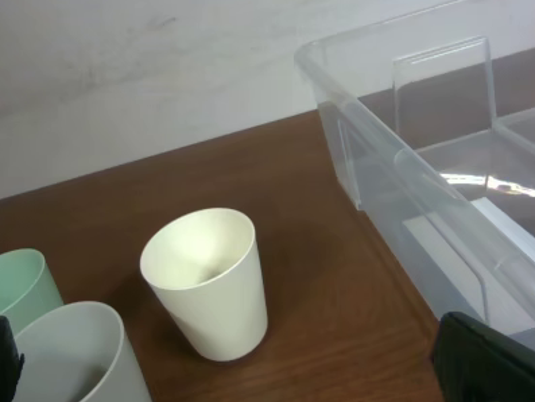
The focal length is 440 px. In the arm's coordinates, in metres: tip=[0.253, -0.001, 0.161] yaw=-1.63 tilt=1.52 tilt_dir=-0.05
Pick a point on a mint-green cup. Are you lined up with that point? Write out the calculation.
Mint-green cup: at (6, 289)
Going straight down, the gripper lands: below the picture
Gap right in the picture ≈ -0.208 m
Gap up in the picture ≈ 0.188 m
Picture right, in the arm's axes = (cos(yaw), sin(yaw)) = (cos(-1.63), sin(-1.63)) = (-0.059, -0.998)
Picture up, in the arm's axes = (-sin(yaw), cos(yaw)) = (0.998, -0.059)
Move = gap right * picture right + gap up * picture up = -0.208 * (-0.059, -0.998) + 0.188 * (0.998, -0.059) = (0.200, 0.196) m
New position = tip + move = (0.253, -0.001) + (0.200, 0.196) = (0.453, 0.195) m
Length of the move = sqrt(0.200^2 + 0.196^2) = 0.280 m
Lined up (within 0.02 m)? 0.280 >= 0.02, so no
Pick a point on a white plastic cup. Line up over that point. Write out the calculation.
White plastic cup: at (200, 270)
Going straight down, the gripper lands: below the picture
Gap right in the picture ≈ -0.057 m
Gap up in the picture ≈ 0.188 m
Picture right, in the arm's axes = (cos(yaw), sin(yaw)) = (cos(-1.63), sin(-1.63)) = (-0.059, -0.998)
Picture up, in the arm's axes = (-sin(yaw), cos(yaw)) = (0.998, -0.059)
Move = gap right * picture right + gap up * picture up = -0.057 * (-0.059, -0.998) + 0.188 * (0.998, -0.059) = (0.191, 0.046) m
New position = tip + move = (0.253, -0.001) + (0.191, 0.046) = (0.444, 0.045) m
Length of the move = sqrt(0.191^2 + 0.046^2) = 0.196 m
Lined up before moving (within 0.02 m)? 0.196 >= 0.02, so no
